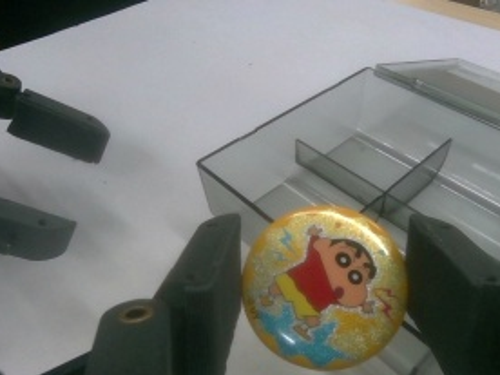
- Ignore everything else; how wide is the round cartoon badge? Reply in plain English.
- To grasp the round cartoon badge, the gripper must open about 1.4 inches.
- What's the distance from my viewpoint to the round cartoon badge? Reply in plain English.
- From where the picture was taken, the round cartoon badge is about 3.4 inches away.
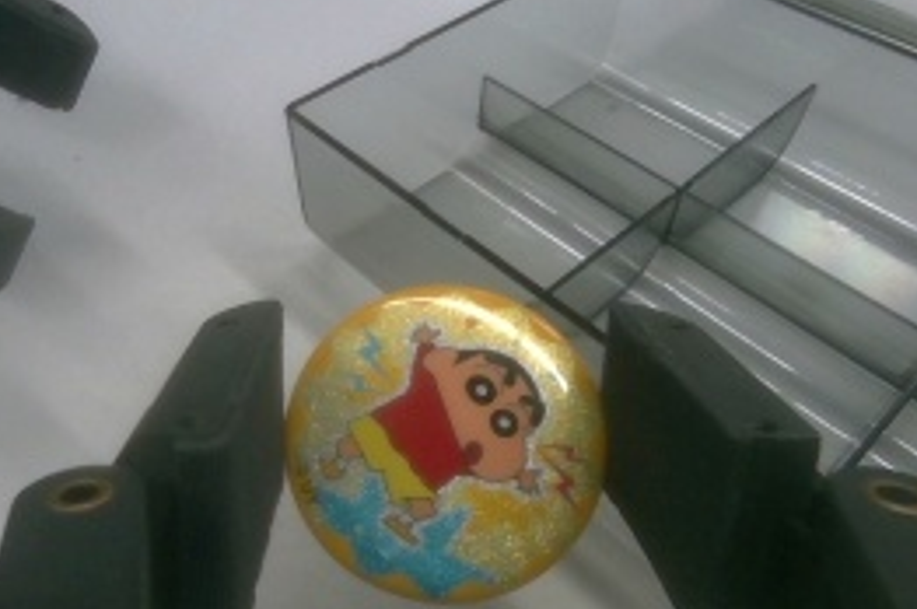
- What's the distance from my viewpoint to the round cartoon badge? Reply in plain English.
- From where the picture was taken, the round cartoon badge is about 3.4 inches away.
